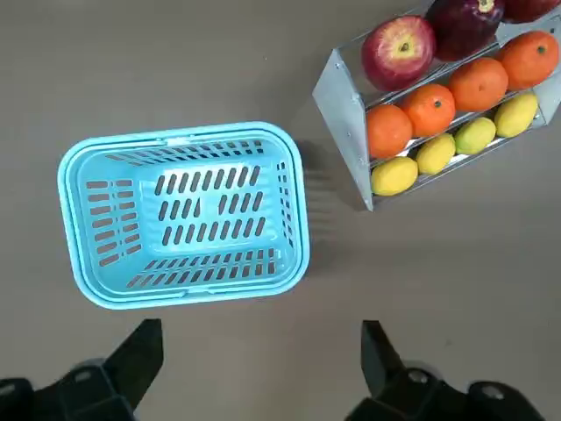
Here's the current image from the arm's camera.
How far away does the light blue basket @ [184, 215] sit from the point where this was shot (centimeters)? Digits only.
62.9

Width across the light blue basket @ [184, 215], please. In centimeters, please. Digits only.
32.0

